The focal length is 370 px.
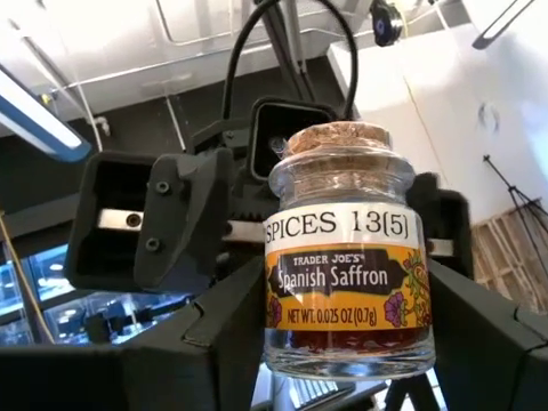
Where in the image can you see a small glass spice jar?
(351, 268)

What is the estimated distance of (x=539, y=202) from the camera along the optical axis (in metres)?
3.175

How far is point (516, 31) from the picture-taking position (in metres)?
3.209

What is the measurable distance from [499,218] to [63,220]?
3993mm

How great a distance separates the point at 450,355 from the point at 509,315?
0.017m

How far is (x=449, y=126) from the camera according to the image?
11.243ft

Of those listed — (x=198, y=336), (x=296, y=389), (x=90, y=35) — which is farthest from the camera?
(x=90, y=35)

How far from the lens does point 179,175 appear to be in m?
0.163

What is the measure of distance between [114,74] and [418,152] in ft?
9.187

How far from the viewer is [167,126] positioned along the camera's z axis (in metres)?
3.712

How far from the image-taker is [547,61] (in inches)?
118.28

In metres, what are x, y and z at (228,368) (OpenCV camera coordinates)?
(-0.008, 0.028, 0.063)

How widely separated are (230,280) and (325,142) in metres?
0.042

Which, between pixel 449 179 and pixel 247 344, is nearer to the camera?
pixel 247 344

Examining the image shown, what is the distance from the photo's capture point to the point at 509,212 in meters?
3.304

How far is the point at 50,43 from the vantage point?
2.843m

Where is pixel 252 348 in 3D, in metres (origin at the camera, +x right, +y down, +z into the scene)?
(-0.004, 0.031, 0.080)

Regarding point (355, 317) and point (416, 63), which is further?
point (416, 63)
